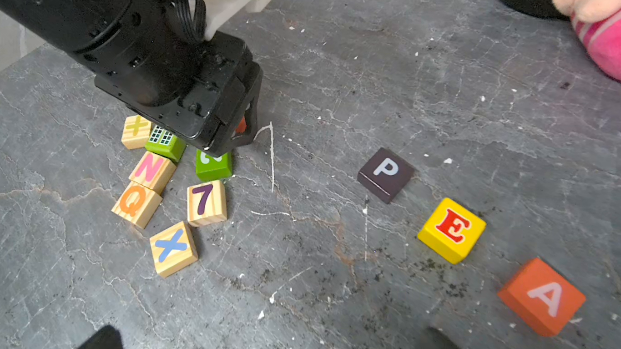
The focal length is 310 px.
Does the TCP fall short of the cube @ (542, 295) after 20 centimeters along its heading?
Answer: Nope.
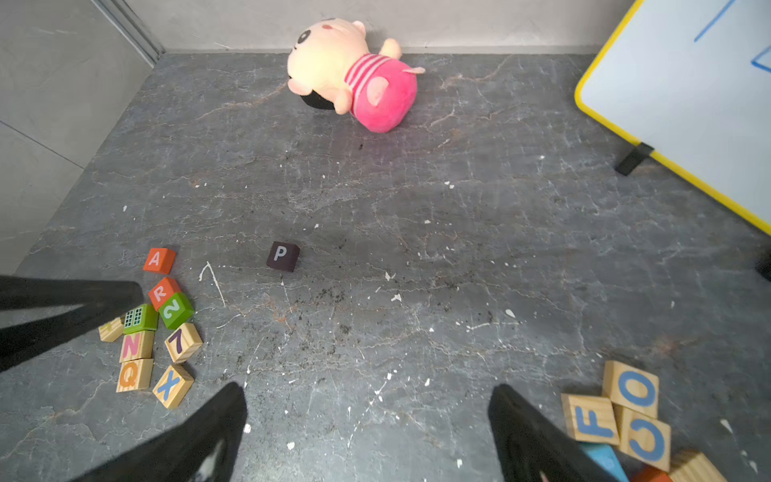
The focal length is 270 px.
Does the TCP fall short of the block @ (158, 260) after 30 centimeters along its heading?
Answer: Nope.
